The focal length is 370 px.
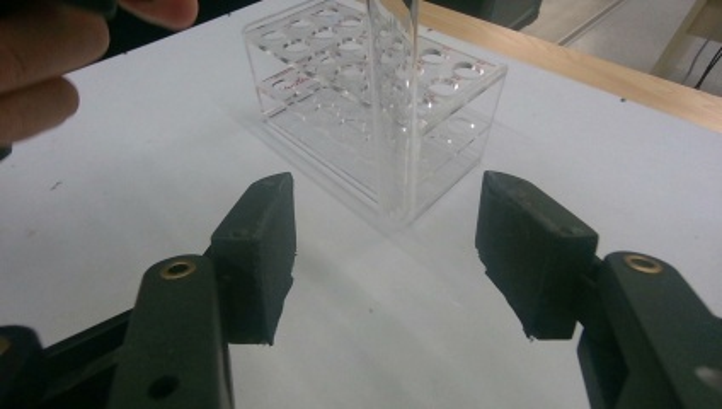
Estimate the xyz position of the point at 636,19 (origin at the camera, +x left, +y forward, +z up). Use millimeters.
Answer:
(-1470, 1961, 985)

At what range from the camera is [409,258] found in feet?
0.70

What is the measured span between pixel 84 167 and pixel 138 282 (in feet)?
0.39

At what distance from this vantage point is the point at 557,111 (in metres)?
0.30

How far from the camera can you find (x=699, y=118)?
325mm

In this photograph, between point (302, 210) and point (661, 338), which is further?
point (302, 210)

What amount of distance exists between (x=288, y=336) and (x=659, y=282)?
15.7 cm

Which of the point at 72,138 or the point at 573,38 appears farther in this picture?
the point at 573,38

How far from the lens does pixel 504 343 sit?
0.18 m

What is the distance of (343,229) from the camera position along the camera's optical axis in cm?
22.7

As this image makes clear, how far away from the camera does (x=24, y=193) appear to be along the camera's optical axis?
248 mm

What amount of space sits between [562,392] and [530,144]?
0.17 metres

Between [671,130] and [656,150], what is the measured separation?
0.03 metres

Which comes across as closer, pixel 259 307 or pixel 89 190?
pixel 259 307

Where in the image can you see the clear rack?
(339,69)

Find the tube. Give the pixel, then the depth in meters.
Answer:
(387, 126), 0.194 meters

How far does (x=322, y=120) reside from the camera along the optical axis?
0.809 feet

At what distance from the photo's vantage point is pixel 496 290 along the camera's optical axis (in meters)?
0.20

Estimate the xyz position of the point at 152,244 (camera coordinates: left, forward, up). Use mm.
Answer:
(125, 220, -24)
